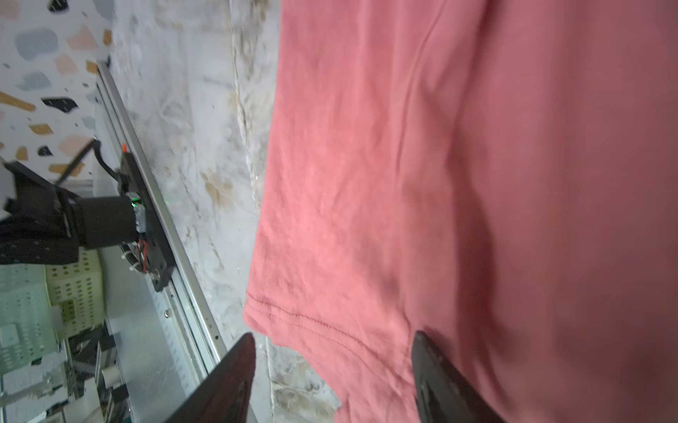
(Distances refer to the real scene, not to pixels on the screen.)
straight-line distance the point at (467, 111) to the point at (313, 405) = 188 millimeters.
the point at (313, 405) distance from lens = 163 millimeters.
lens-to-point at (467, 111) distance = 88 millimeters.
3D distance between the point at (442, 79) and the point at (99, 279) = 759 millimeters.
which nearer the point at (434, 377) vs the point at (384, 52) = The point at (434, 377).
